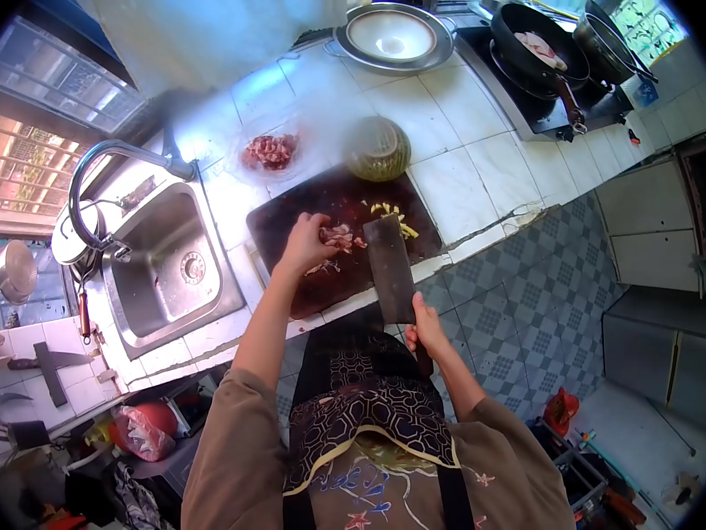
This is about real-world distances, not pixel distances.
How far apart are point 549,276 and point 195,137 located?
1.736 metres

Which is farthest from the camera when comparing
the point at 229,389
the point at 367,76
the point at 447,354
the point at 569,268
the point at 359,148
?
the point at 569,268

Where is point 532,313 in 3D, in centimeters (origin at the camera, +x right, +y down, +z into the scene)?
(101.4, 26.3, 127.5)

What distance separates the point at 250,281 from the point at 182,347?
11.20 inches

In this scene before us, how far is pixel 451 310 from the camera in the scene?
129.3cm

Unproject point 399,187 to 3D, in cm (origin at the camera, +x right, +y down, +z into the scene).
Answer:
(9.6, -16.0, 54.0)

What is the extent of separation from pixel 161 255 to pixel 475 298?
1.417 metres

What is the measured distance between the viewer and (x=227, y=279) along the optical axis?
584mm

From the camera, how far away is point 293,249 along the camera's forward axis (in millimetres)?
440

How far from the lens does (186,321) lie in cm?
59.8

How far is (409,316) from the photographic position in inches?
19.72

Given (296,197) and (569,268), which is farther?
(569,268)

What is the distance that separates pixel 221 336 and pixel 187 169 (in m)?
0.415

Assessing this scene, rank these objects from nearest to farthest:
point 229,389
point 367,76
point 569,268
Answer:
1. point 229,389
2. point 367,76
3. point 569,268

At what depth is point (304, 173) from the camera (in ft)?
1.859

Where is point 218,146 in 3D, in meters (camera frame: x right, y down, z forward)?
(-0.341, -0.307, 0.588)

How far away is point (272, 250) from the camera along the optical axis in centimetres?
55.7

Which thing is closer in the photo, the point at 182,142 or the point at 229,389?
the point at 229,389

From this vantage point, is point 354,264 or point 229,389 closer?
point 229,389

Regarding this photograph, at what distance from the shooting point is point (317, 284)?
550 mm

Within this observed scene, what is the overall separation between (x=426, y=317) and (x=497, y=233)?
279mm

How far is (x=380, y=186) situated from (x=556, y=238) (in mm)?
1306

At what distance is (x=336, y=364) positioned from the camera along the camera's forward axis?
2.038 ft
